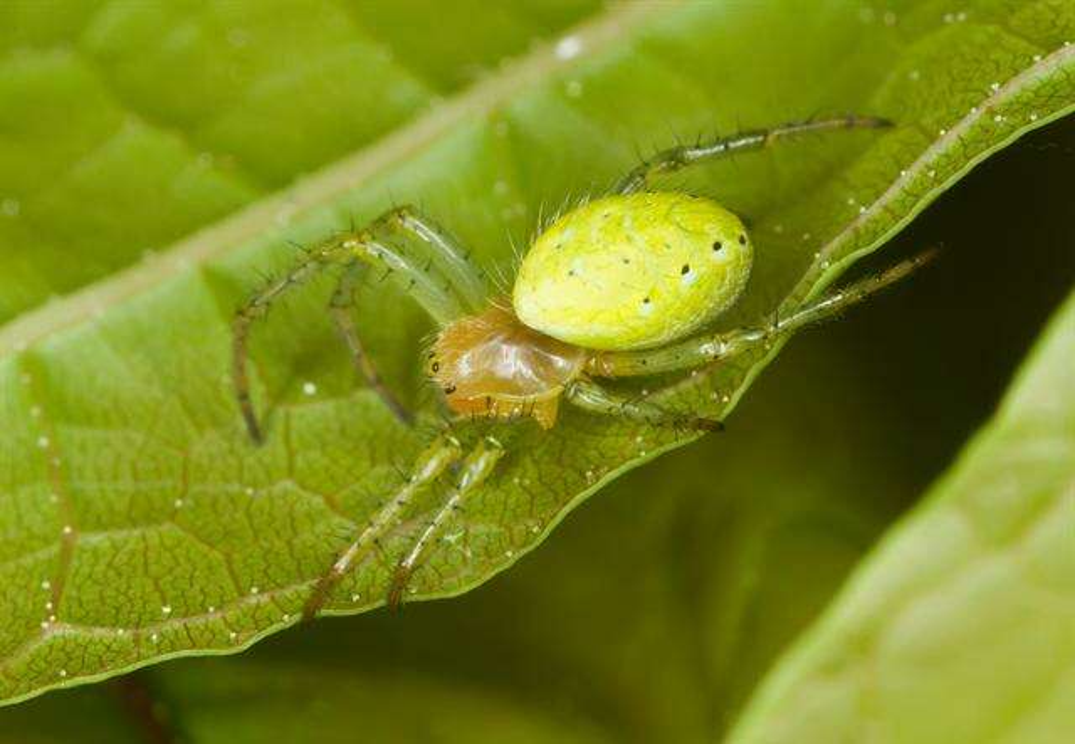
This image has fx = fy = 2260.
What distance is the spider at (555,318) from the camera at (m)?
0.045 meters
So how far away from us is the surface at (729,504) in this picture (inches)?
1.8 inches
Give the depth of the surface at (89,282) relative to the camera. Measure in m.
0.046 meters
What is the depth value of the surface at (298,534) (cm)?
4.3 centimeters
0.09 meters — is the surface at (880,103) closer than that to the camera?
Yes
